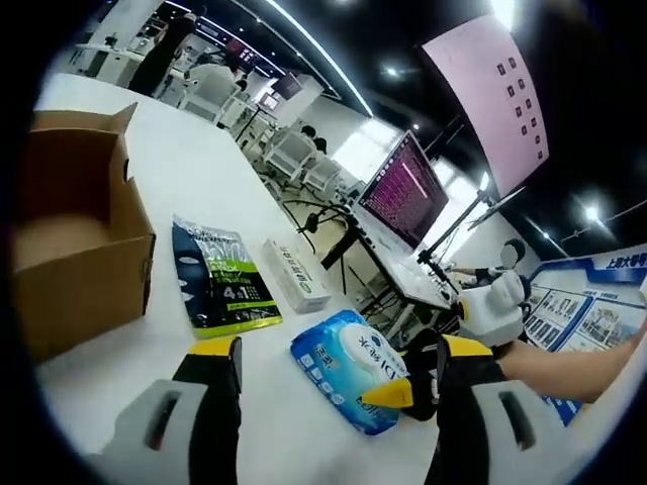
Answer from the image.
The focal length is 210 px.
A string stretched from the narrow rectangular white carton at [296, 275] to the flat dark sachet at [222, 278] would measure 0.11 metres.
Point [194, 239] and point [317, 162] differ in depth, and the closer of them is point [194, 239].
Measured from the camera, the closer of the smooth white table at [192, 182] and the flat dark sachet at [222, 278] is the flat dark sachet.
